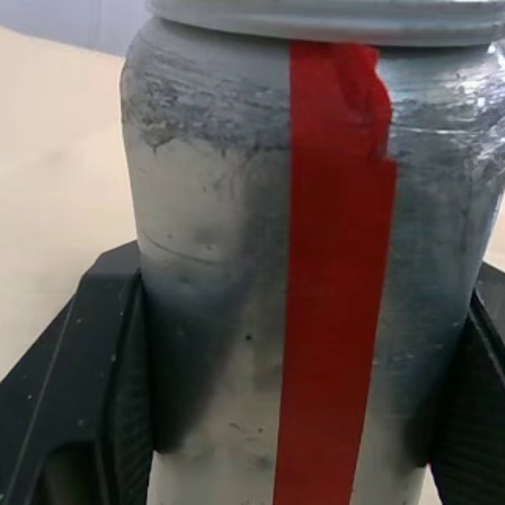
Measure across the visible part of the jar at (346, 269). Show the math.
Actual size ≈ 3.8 cm
Endpoints: (142, 258), (474, 277)
Size in the image = √((474 − 142)² + (277 − 258)²) = 333 px
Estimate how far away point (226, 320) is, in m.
0.067
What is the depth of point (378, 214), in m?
0.060
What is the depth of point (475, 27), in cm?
6.1
